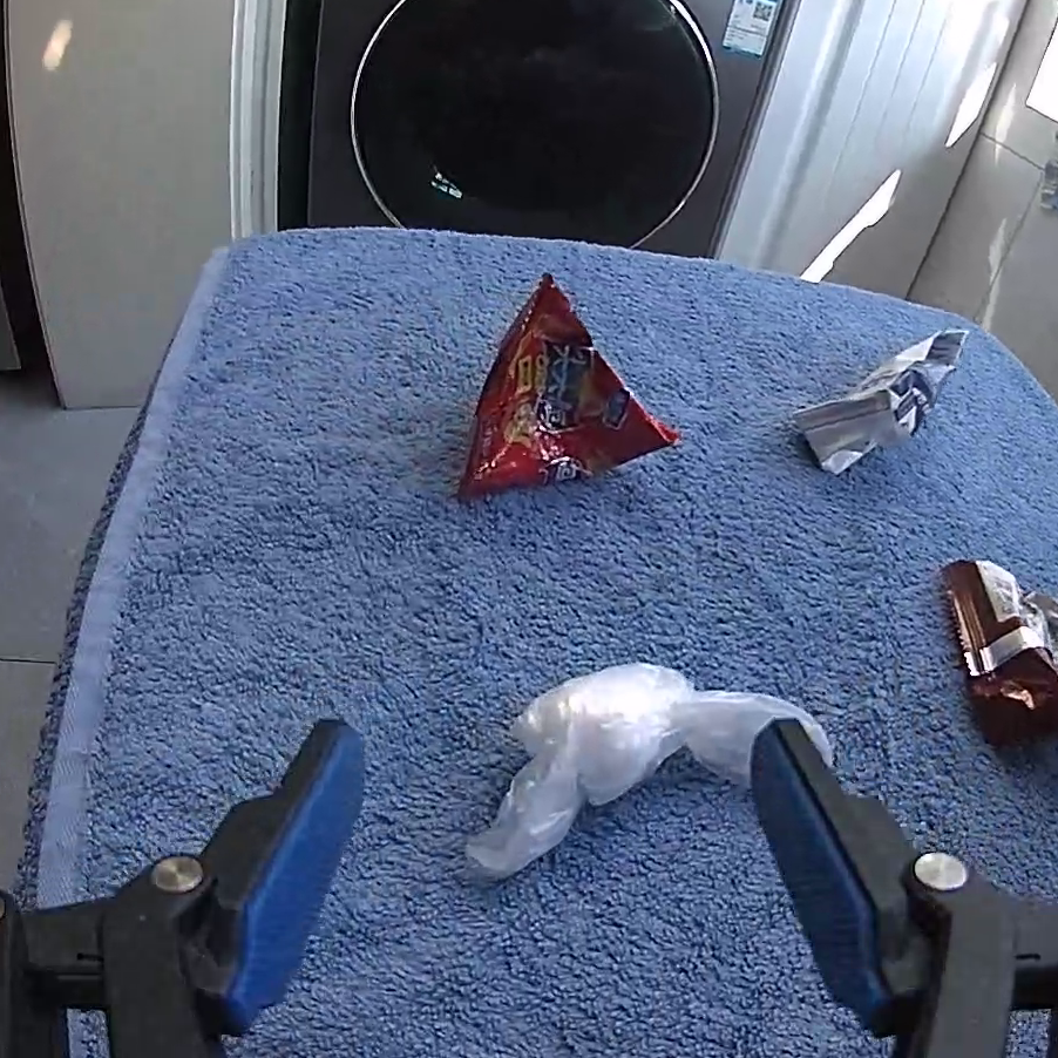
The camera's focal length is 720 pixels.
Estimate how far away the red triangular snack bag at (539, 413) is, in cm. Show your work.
Real size ≈ 7.0 cm
Opposite edges: (459, 476), (606, 361)
Apparent size = √((606 - 459)² + (476 - 361)²) = 187 px
Distance from the camera = focal length · real size / apparent size = 720 · 7.0 / 187 = 27.0 cm
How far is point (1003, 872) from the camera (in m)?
0.195
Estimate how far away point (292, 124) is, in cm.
79.7
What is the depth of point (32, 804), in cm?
15.9
